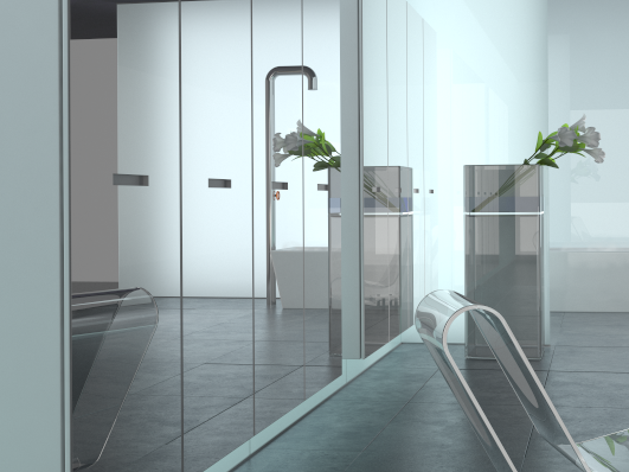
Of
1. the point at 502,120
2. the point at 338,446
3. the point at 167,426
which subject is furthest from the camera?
the point at 502,120

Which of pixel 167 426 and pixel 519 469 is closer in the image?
pixel 167 426

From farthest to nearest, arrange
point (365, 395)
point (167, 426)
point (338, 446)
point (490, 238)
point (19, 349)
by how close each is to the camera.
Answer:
point (490, 238) → point (365, 395) → point (338, 446) → point (167, 426) → point (19, 349)

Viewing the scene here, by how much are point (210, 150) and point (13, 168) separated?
96 cm

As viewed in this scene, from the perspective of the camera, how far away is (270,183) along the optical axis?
13.6 feet

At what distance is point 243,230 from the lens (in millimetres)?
3824

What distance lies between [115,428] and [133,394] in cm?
13

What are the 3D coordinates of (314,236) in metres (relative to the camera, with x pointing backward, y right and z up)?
(-4.76, 0.00, 0.00)

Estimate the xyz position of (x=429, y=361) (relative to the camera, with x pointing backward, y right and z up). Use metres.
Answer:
(-7.99, 0.88, -0.95)

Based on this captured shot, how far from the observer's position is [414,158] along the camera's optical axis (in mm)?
7299

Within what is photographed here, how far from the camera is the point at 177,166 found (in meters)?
3.23

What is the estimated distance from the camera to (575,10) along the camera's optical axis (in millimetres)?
12197

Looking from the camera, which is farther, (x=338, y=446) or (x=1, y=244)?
(x=338, y=446)

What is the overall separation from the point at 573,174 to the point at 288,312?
28.2ft

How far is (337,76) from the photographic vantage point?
516cm

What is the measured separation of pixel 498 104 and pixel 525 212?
1.23 metres

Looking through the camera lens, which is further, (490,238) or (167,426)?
(490,238)

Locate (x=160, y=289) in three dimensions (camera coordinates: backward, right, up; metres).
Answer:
(-3.12, -0.45, -0.16)

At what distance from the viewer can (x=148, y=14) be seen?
303 cm

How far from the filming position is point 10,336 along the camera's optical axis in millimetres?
2652

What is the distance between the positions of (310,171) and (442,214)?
169 inches

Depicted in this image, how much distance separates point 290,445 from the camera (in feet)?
17.6

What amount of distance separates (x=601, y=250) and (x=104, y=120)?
30.6 feet
